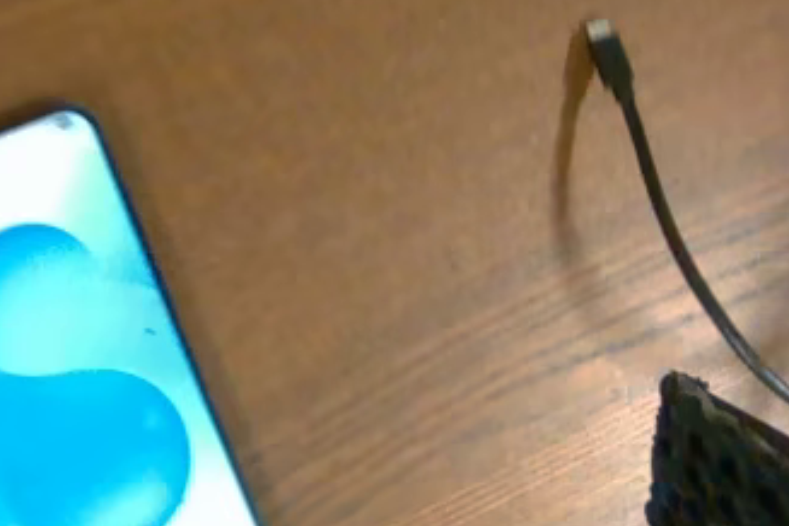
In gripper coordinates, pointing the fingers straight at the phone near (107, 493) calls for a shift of 2.2 inches to the left and 4.9 inches down.
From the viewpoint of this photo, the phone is 9.2 inches away.
